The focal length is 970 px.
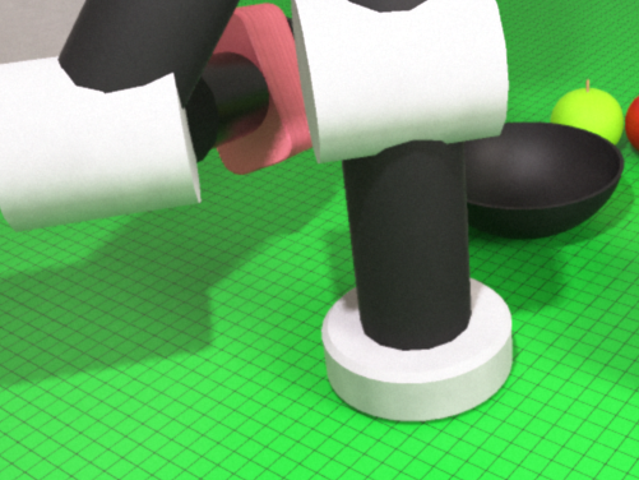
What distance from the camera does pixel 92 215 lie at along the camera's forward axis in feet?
1.68

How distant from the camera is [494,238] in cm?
71.0

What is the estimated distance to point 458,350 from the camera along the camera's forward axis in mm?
543

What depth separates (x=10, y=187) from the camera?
0.48 metres

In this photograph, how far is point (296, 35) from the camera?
505mm

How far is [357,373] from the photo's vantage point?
0.54m

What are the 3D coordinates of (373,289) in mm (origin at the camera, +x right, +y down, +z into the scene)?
(30, 27, 537)

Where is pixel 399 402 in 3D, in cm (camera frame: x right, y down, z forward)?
(4.4, 9.0, 53.8)

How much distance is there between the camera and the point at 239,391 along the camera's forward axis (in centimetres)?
59.2

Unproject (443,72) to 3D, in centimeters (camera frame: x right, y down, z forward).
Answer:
(5.8, -7.9, 45.8)

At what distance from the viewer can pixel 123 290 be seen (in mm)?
708

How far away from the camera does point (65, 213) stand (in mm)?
504
